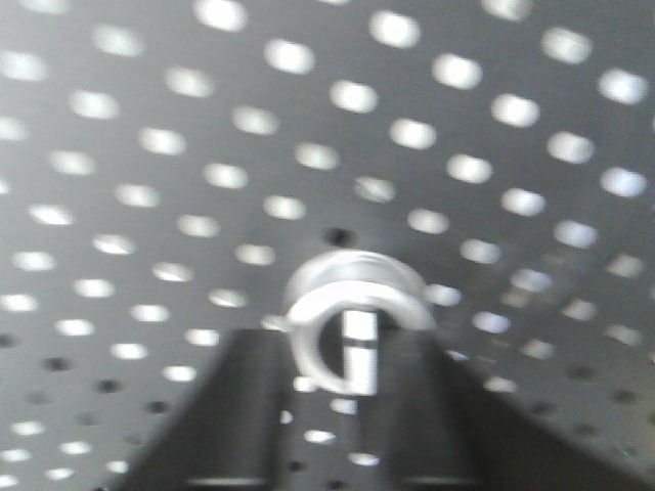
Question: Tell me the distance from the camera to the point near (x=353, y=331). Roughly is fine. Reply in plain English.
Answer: The depth is 12 cm.

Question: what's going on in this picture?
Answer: a gripper's blurry dark fingers are near a whitish round part, with a grey panel covered in rows of holes behind it.

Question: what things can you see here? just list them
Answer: perforated panel, round white ring-like part, blurry dark gripper fingers

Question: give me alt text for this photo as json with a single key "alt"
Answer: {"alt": "blurry close-up of a pale ring-shaped part in front of a dark panel full of holes"}

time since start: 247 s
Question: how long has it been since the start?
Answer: it's been 247 s since the start.

